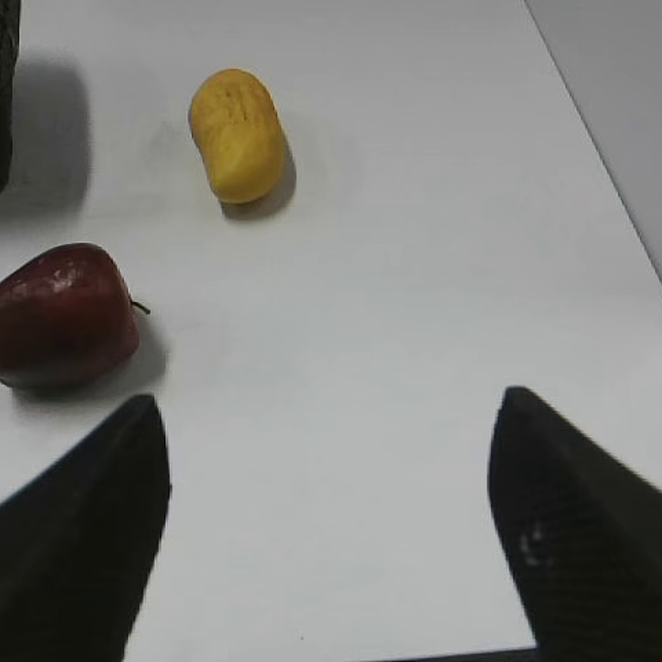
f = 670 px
[INFO] lateral move to align with the red apple at (x=50, y=316): 0.142 m left
[INFO] the mango at (x=239, y=134) depth along approach from the fingertips: 0.373 m
[INFO] the red apple at (x=50, y=316) z distance from camera: 0.350 m
[INFO] left or right from the jaws to the mango at (x=239, y=134): left
